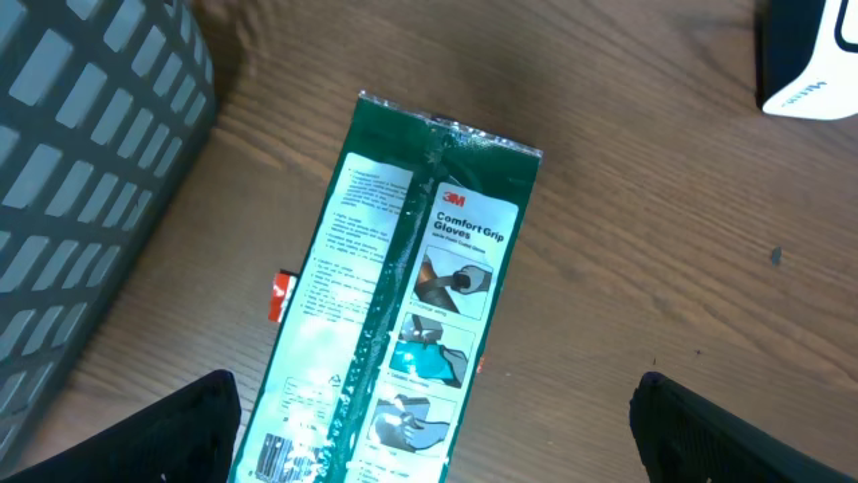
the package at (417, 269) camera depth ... 0.298 m
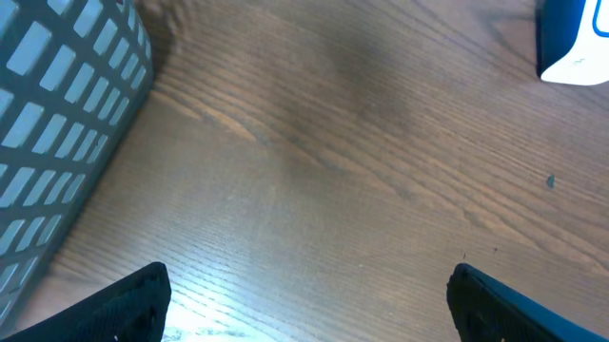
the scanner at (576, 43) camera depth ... 0.322 m
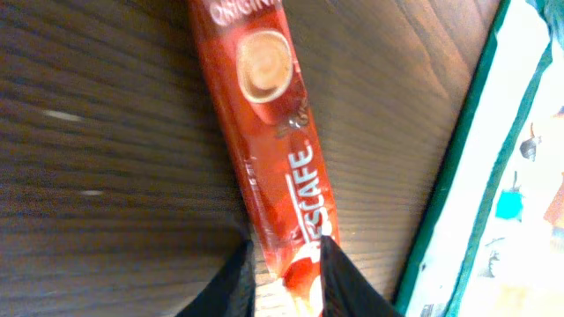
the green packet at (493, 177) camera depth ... 0.196 m
